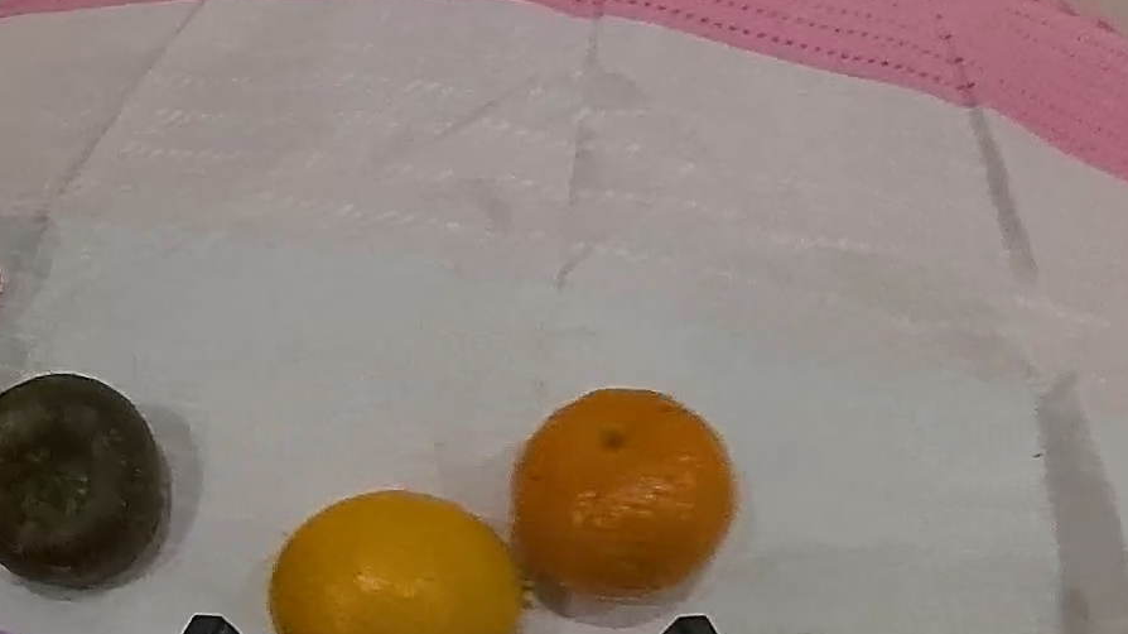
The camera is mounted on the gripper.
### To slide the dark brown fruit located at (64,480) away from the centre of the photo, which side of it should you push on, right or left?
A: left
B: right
B

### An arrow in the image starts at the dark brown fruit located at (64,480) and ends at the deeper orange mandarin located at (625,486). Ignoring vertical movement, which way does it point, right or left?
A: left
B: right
B

